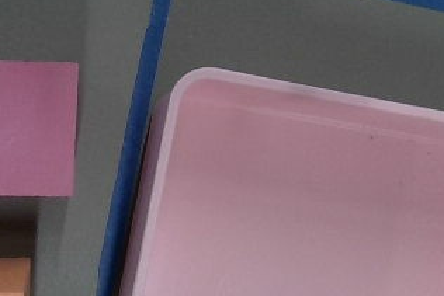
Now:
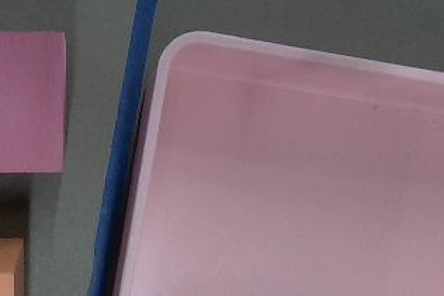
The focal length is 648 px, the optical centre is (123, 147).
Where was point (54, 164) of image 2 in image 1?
[64, 189]
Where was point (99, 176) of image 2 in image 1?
[104, 198]
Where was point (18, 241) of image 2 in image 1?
[26, 261]
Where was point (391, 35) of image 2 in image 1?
[387, 69]
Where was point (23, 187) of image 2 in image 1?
[31, 208]
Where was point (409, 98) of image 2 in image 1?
[404, 130]
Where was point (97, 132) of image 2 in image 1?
[104, 156]
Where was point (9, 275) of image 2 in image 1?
[16, 295]
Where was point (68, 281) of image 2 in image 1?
out of view
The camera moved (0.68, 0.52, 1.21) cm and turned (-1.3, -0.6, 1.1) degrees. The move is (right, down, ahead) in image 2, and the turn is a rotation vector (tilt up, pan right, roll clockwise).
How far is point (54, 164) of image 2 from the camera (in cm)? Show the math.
In image 1: (64, 189)
Lens distortion: small
With the camera's turn undone = (64, 189) rotated by (1.3, 0.6, -1.1) degrees = (72, 175)
Disparity in x = 72 − 54 = 18 px
Pixels from centre = 72 − 123 = -51 px
Depth = (focal length × move right − pixels from centre × move ahead) / disparity = (648 × 0.68 − (-51) × 1.21) / 18 = (440.64 − (-61.71)) / 18 = 502.35 / 18 = 27.9 cm
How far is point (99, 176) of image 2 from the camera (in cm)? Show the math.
In image 1: (104, 198)
Lens distortion: small
With the camera's turn undone = (104, 198) rotated by (1.3, 0.6, -1.1) degrees = (112, 184)
Disparity in x = 112 − 99 = 13 px
Pixels from centre = 112 − 123 = -11 px
Depth = (focal length × move right − pixels from centre × move ahead) / disparity = (648 × 0.68 − (-11) × 1.21) / 13 = (440.64 − (-13.31)) / 13 = 453.95 / 13 = 34.9 cm
